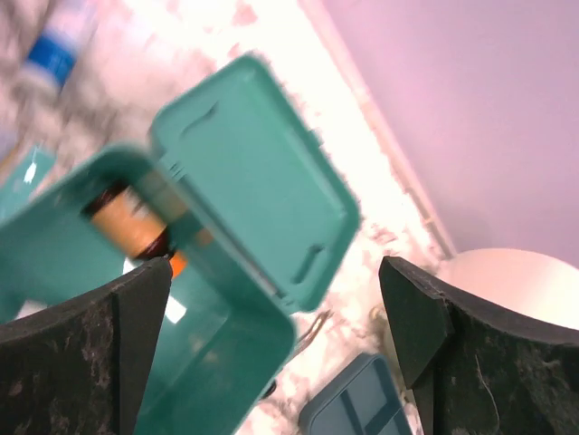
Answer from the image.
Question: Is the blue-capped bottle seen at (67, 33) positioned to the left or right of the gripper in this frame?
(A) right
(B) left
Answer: B

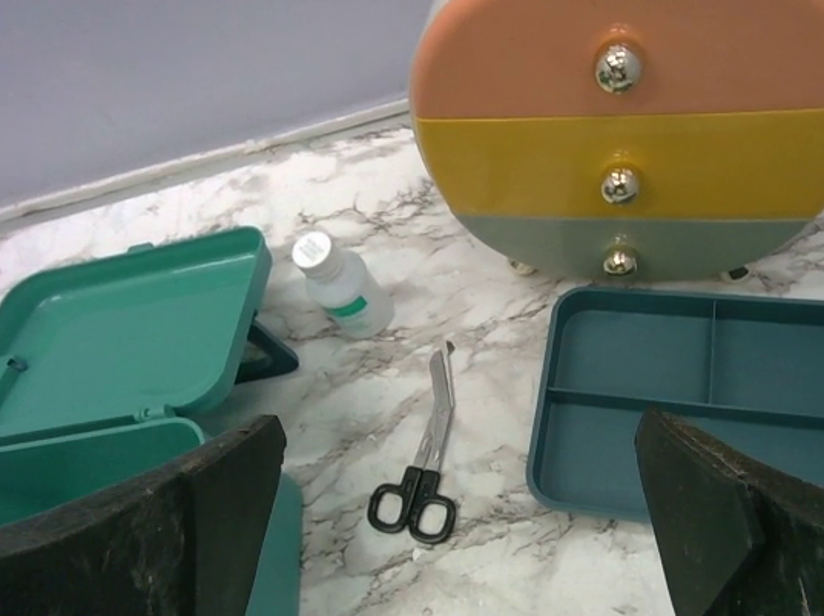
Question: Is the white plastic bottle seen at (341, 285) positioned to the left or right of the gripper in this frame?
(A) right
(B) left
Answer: B

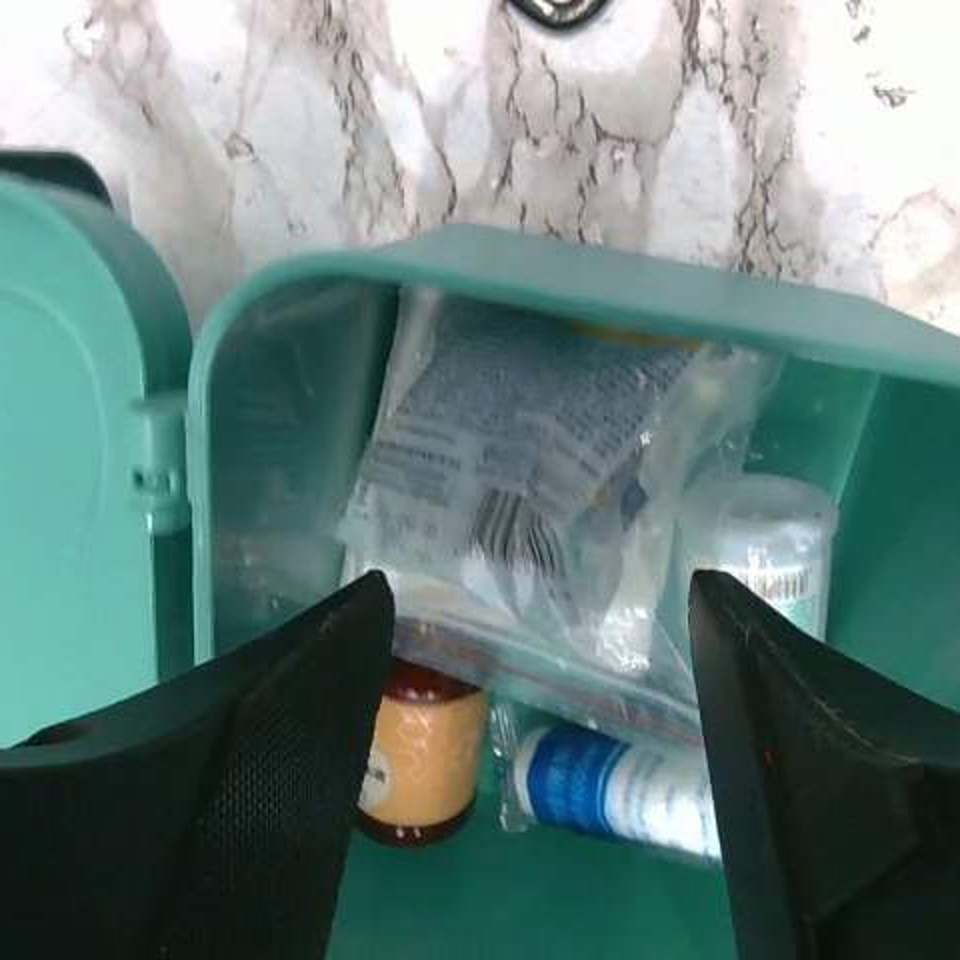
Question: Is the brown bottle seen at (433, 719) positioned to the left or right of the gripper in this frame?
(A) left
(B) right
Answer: A

